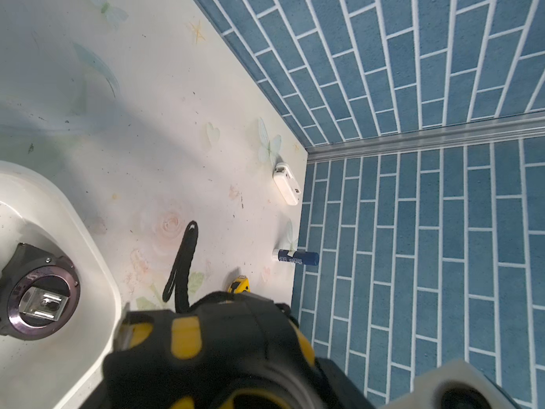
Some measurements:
The surface at (308,222) vs the surface at (53,154), which is nearer the lens? the surface at (53,154)
Is the gap between the camera and the surface at (126,399) smaller than 5 centimetres? no
How far does the surface at (55,145) lie from the point of view of this shot (centimeters)? about 21.1 centimetres
How far off is the surface at (457,214) from whoever took this picture (centimeters)? about 62.8 centimetres
